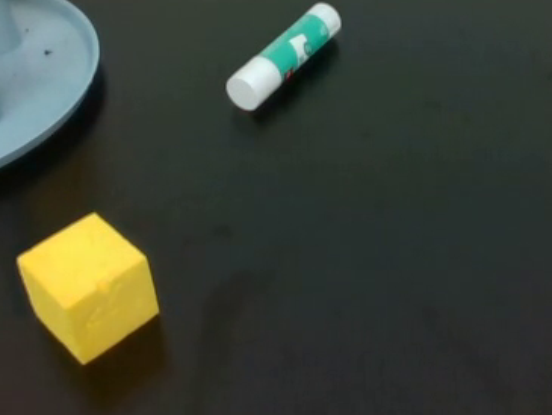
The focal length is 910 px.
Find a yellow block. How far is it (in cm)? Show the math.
Pixel: (86, 276)
Edge pixels: (56, 233), (124, 337)
Size in the image = √((124 - 56)² + (337 - 233)²) = 124 px
Real size ≈ 4.7 cm
Depth = focal length × real size / size in the image = 910 × 4.7 / 124 = 34.5 cm
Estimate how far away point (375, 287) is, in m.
0.370
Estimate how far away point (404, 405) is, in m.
0.329
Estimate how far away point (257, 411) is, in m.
0.326
